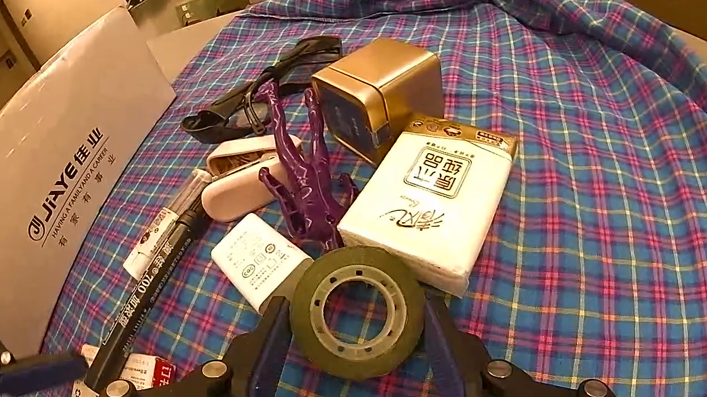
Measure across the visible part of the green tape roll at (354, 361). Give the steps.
True span ≈ 4.7 cm
Edges: (357, 246), (357, 379)
Span in pixels = 379 − 246 = 133 px
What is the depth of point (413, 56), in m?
0.15
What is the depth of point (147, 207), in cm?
20.7
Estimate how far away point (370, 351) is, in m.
0.11
